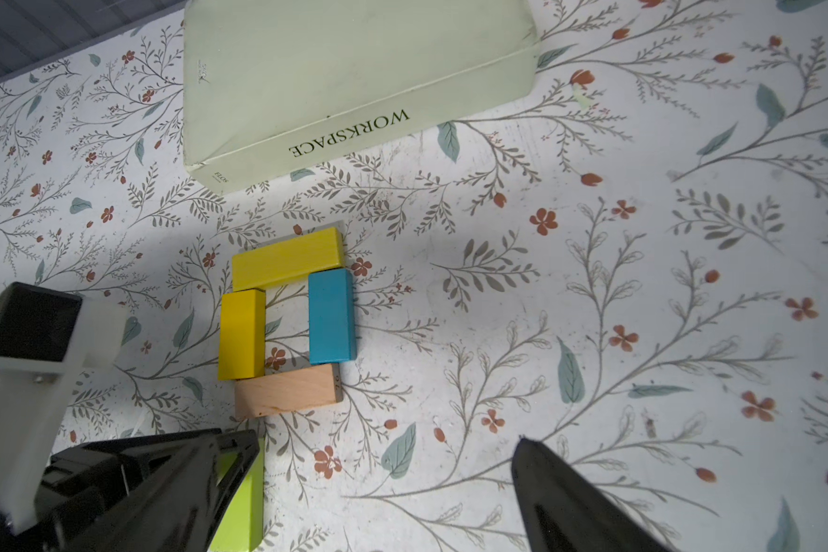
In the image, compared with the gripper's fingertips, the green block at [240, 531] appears lower.
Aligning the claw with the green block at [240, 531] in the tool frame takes 8.2 centimetres to the left and 13.5 centimetres down.
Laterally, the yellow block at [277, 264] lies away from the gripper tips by 7.2 centimetres to the left.
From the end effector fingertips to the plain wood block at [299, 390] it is 12.8 centimetres.
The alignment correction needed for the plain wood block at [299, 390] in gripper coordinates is 4.8 centimetres to the left and 7.0 centimetres down.
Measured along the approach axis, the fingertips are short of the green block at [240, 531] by 4.9 centimetres.
